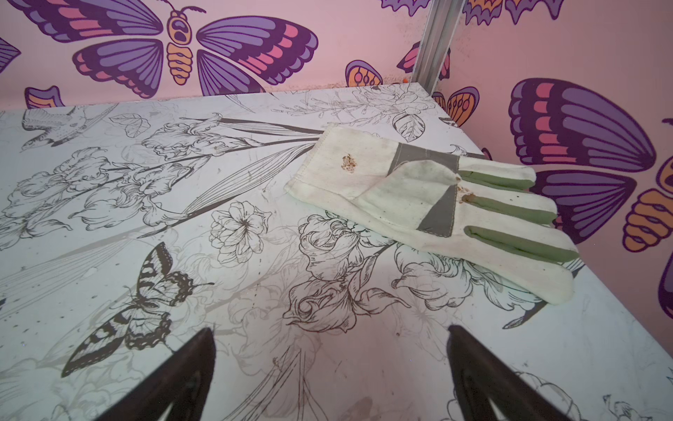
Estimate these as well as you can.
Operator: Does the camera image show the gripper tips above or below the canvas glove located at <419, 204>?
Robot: below
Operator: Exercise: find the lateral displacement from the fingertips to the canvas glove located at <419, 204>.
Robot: 7.3 centimeters to the right
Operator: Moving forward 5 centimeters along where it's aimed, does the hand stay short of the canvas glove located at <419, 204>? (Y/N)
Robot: Y
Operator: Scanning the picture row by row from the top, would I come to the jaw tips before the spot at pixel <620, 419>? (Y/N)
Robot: Y
